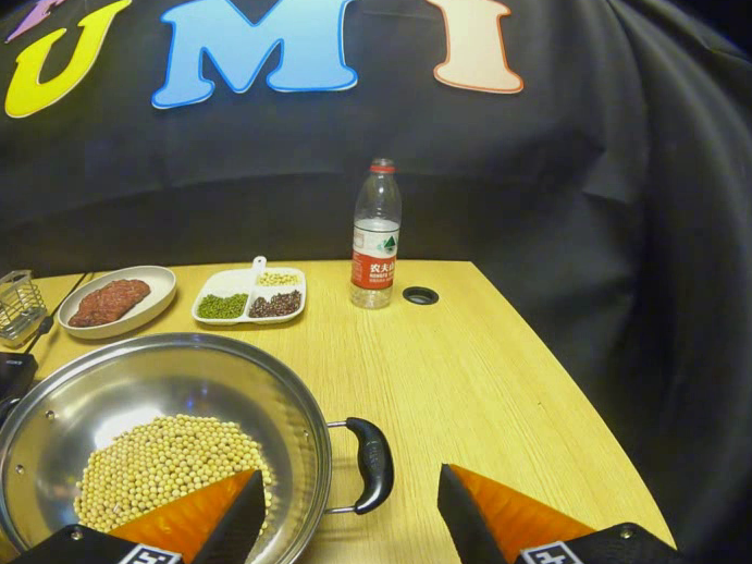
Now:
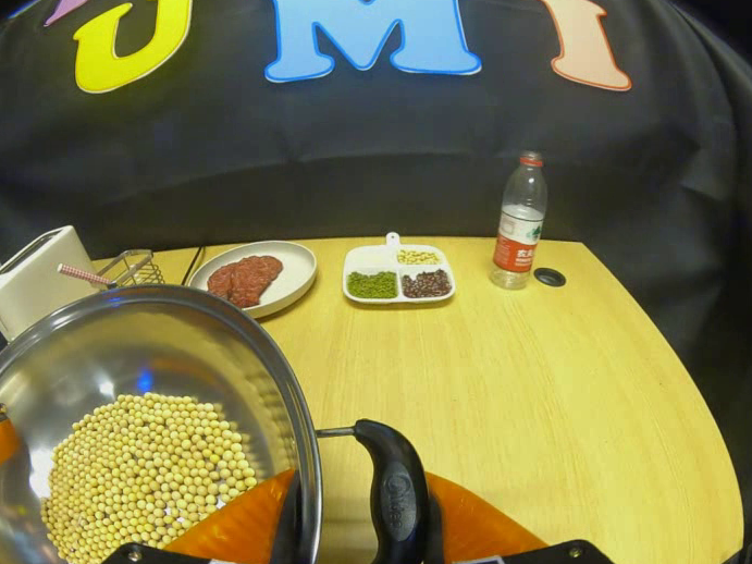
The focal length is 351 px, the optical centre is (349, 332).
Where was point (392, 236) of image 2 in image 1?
[259, 260]
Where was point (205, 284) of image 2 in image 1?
[77, 306]
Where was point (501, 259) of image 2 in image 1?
[356, 276]
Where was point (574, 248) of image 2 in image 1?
[459, 268]
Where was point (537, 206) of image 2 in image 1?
[389, 216]
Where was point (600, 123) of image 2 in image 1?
[485, 130]
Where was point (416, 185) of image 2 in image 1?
[285, 207]
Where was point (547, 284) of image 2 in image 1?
[416, 303]
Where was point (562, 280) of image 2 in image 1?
[434, 299]
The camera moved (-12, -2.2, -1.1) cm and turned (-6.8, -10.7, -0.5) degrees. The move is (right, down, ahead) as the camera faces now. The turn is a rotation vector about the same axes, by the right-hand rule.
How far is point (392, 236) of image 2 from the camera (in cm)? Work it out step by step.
Match in image 1: (259, 260)
Lens distortion: too large to triangulate
Depth by eye ≈ 59.0 cm
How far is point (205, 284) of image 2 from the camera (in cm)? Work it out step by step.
Match in image 1: (77, 306)
Lens distortion: too large to triangulate
Depth by eye ≈ 53.4 cm
